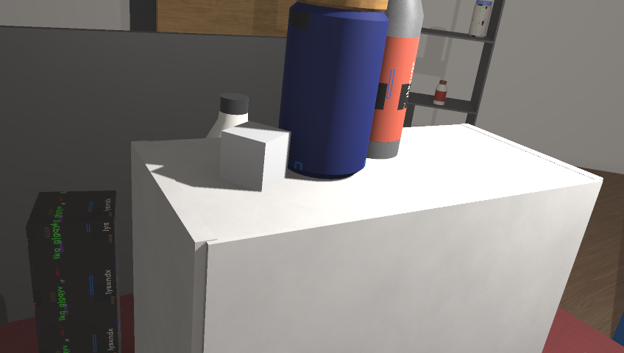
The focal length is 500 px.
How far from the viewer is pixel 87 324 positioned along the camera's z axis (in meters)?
0.50

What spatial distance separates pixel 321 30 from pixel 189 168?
0.429ft

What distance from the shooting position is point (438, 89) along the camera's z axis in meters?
2.14

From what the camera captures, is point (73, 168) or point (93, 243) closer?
point (93, 243)

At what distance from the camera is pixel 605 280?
210.8cm

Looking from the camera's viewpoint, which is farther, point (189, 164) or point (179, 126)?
point (179, 126)

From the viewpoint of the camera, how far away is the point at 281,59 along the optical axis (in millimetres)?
1027

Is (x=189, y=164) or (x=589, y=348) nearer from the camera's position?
(x=189, y=164)

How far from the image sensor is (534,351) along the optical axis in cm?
49.5

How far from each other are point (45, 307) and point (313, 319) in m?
0.30

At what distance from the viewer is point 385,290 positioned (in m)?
0.35

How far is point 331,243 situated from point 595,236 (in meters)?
2.62

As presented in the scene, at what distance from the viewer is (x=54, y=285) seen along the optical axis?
0.47 m

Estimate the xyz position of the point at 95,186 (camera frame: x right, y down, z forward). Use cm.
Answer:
(-39.1, 1.8, 91.1)

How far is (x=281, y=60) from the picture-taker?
40.47 inches

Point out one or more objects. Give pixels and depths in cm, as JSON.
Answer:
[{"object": "cube", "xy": [254, 155], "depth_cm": 32.5}]

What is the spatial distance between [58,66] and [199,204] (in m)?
0.63

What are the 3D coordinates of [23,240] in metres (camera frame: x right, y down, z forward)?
(-0.500, 0.111, 0.877)
